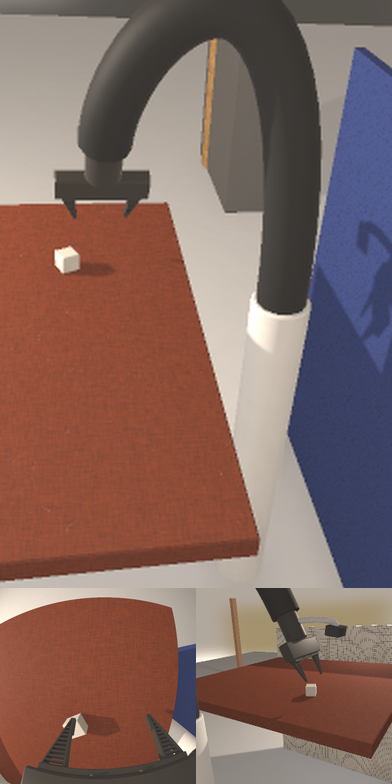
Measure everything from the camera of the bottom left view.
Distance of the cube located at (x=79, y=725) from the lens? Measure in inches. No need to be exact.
6
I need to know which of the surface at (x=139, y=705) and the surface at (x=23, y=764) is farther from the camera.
surface at (x=23, y=764)
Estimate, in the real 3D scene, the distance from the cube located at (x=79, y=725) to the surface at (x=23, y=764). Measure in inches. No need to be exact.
12
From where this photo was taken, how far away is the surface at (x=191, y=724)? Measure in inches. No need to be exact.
15
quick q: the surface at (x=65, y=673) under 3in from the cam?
Nope.
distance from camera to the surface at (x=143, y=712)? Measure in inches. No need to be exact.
7
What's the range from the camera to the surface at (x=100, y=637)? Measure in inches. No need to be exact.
6
